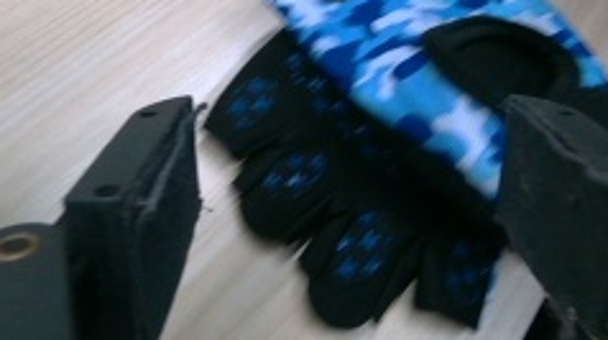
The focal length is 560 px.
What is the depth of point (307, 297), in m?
0.140
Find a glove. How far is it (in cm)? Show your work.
Location: (335, 195)
Opposite edges: (216, 104), (477, 318)
Size in pixels = sqrt((477 - 216)^2 + (318 - 104)^2) = 338 px
True size: about 9.0 cm
Distance from the camera = focal length * true size / size in pixels = 560 * 9.0 / 338 = 14.9 cm
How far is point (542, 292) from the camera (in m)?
0.156
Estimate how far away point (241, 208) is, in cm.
14.6
